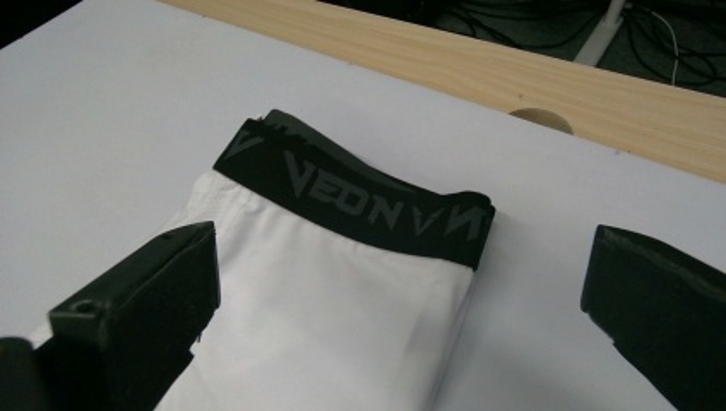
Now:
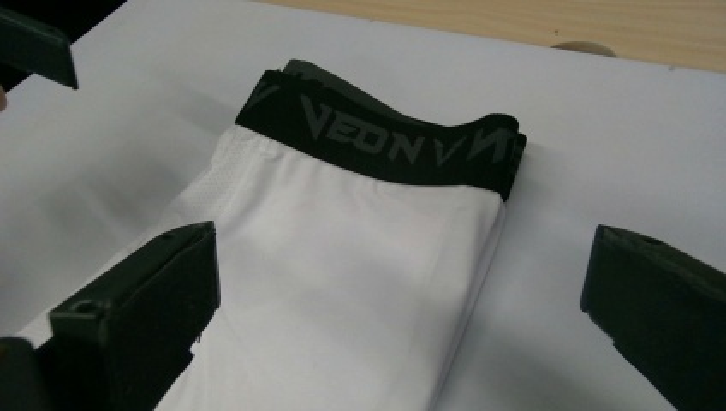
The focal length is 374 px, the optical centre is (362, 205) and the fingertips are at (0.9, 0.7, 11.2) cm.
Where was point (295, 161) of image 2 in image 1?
[276, 217]
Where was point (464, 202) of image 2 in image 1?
[441, 276]
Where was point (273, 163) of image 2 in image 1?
[253, 216]
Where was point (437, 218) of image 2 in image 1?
[415, 288]
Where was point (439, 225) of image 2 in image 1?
[416, 295]
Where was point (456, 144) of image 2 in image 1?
[434, 215]
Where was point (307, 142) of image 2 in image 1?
[289, 199]
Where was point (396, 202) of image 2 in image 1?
[375, 267]
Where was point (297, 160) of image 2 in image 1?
[278, 215]
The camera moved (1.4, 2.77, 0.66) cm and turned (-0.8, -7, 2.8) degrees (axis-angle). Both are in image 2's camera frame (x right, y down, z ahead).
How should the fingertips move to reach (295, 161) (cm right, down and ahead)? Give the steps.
In image 1: (276, 217)
Lens distortion: small
Corrected for the turn = (276, 217) rotated by (0.8, 7, -2.8) degrees = (324, 215)
Disparity in y = 215 - 161 = 54 px
Pixels from centre = 215 - 205 = 10 px
Depth = (focal length * move down - pixels from centre * move ahead) / disparity = (374 * 2.77 - 10 * 0.66) / 54 = (1035.98 - 6.6) / 54 = 1029.38 / 54 = 19.1 cm
Right of the camera = (x - centre x) * depth / focal length = (295 - 362) * 19.1 / 374 = -3.4 cm
Down from the camera = (y - centre y) * depth / focal length = (161 - 205) * 19.1 / 374 = -2.2 cm
Offset = (right, down, depth) - fingertips = (-3.4, -2.2, 19.1) - (0.9, 0.7, 11.2) = (-4.3, -2.9, 7.9) cm
Is that point where the fingertips would close? no
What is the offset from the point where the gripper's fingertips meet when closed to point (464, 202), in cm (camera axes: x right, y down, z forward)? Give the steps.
In image 1: (441, 276)
Lens distortion: small
Corrected for the turn = (441, 276) rotated by (0.8, 7, -2.8) degrees = (493, 268)
Disparity in y = 268 - 202 = 66 px
Pixels from centre = 268 - 205 = 63 px
Depth = (focal length * move down - pixels from centre * move ahead) / disparity = (374 * 2.77 - 63 * 0.66) / 66 = (1035.98 - 41.58) / 66 = 994.4 / 66 = 15.1 cm
Right of the camera = (x - centre x) * depth / focal length = (464 - 362) * 15.1 / 374 = 4.1 cm
Down from the camera = (y - centre y) * depth / focal length = (202 - 205) * 15.1 / 374 = -0.1 cm
Offset = (right, down, depth) - fingertips = (4.1, -0.1, 15.1) - (0.9, 0.7, 11.2) = (3.2, -0.8, 3.9) cm
Is that point where the fingertips would close? no
